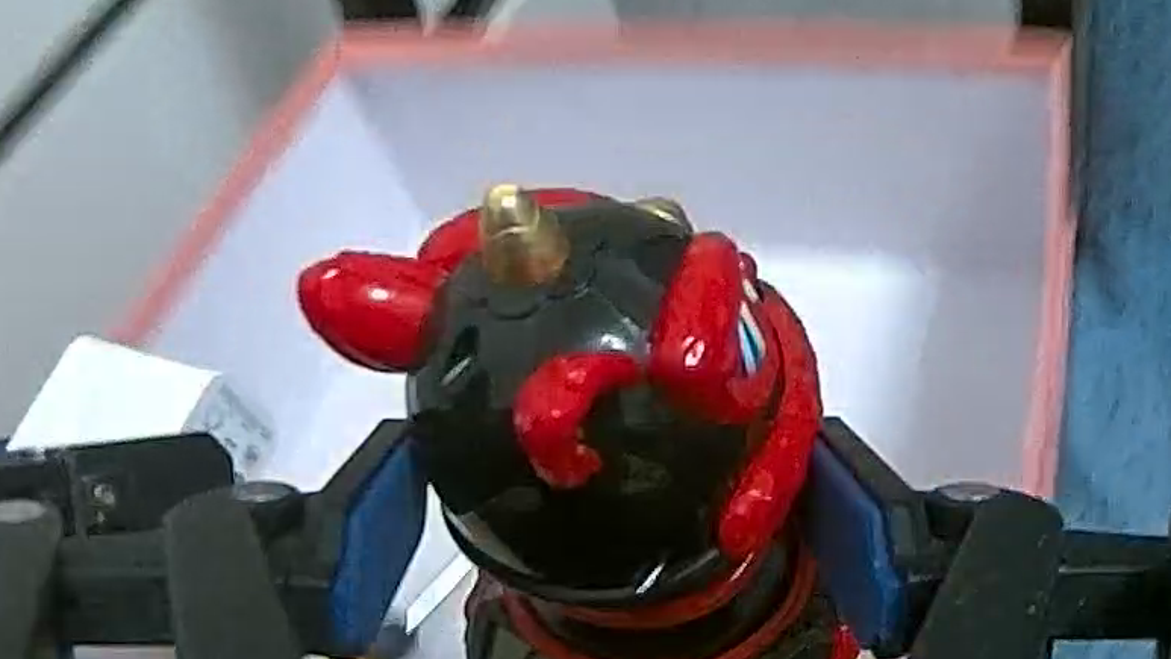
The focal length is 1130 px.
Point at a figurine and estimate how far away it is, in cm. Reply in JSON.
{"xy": [615, 396], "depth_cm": 11.3}
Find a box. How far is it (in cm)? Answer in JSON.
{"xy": [885, 170], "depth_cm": 42.4}
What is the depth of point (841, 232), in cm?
45.9
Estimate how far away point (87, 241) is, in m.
0.577
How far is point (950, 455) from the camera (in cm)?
39.2
